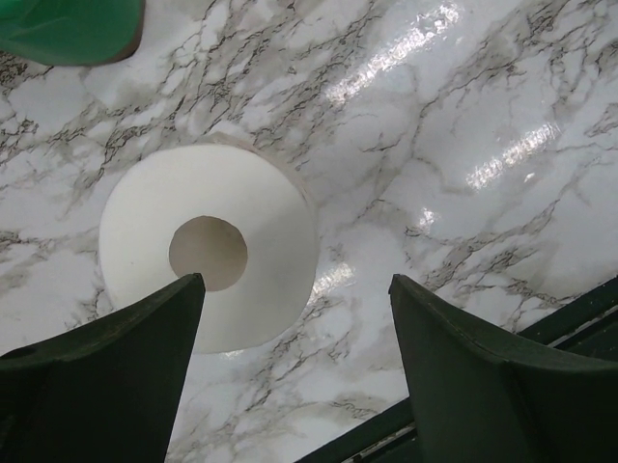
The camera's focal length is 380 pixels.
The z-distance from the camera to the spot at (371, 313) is 31.0 centimetres.
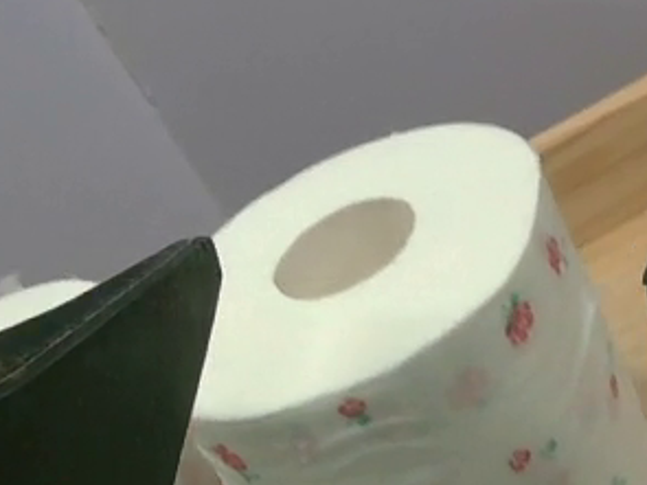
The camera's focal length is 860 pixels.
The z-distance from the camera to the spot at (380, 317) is 18.9 centimetres.
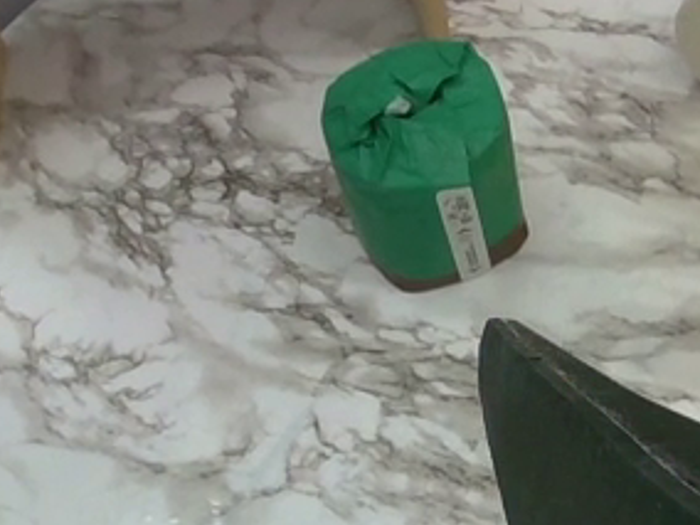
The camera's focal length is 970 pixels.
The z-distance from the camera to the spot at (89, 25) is 88.5 centimetres.
